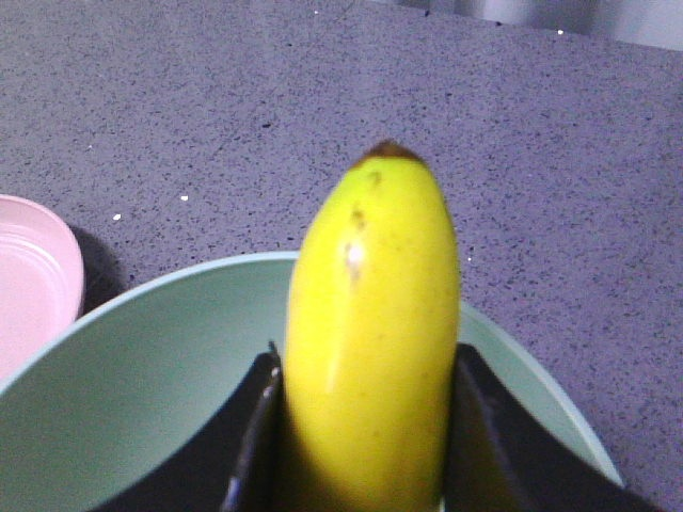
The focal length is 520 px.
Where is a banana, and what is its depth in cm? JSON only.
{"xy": [374, 314], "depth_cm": 9.0}
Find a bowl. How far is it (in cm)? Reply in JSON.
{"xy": [100, 408], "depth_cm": 18.3}
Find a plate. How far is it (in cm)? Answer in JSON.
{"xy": [41, 261], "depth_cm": 30.6}
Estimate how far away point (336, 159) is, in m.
0.358
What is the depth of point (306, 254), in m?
0.103
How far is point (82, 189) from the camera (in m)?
0.358
